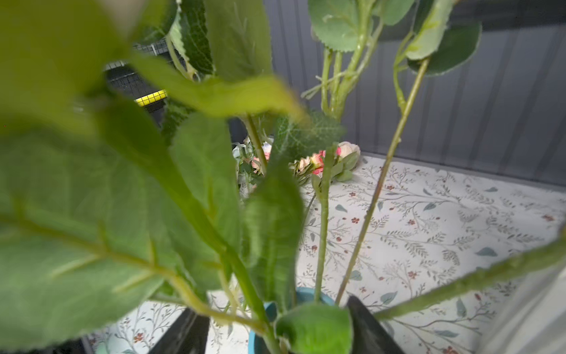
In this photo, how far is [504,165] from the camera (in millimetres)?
531

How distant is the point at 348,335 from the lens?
0.068 meters

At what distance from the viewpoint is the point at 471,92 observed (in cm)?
49.6

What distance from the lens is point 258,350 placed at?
155 millimetres

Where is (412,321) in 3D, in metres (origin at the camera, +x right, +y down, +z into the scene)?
(0.191, 0.199, 0.336)

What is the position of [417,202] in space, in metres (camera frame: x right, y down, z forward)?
(0.295, 0.052, 0.504)

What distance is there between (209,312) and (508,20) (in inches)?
24.35

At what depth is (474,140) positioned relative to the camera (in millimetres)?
539

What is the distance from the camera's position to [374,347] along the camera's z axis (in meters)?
0.067

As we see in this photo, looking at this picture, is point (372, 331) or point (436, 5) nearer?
point (372, 331)

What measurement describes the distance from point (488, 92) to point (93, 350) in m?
0.883

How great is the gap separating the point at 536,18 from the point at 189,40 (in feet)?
1.925

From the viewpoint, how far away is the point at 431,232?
0.442 metres

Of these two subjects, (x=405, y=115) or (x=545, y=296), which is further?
(x=545, y=296)

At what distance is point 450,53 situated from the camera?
127 millimetres

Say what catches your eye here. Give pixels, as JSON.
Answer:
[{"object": "blue vase", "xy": [257, 340]}, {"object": "leafy stem", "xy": [234, 266]}]

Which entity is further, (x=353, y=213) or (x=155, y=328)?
(x=353, y=213)
